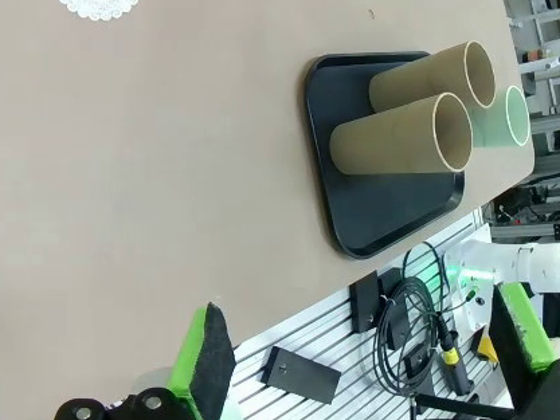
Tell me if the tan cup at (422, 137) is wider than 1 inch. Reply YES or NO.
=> YES
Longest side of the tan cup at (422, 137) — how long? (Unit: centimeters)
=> Maybe 16.7 centimeters.
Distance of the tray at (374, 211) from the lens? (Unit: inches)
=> 25.8 inches from the camera.
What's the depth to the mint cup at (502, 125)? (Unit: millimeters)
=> Maybe 639 millimeters.
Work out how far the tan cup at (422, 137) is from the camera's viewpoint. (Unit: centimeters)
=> Somewhere near 49.5 centimeters.
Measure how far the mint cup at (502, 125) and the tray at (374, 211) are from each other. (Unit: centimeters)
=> I get 21.4 centimeters.
